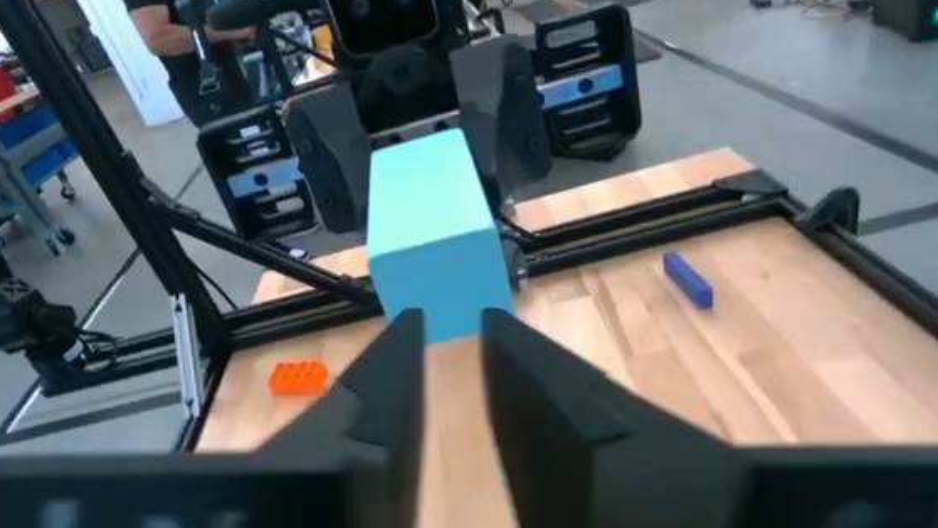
### need width of the teal block
Report lengths in cm. Return JSON.
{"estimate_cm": 2.9}

### How far does the teal block lie from the point of view of this shot? Report lengths in cm. Return JSON.
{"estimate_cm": 12.1}

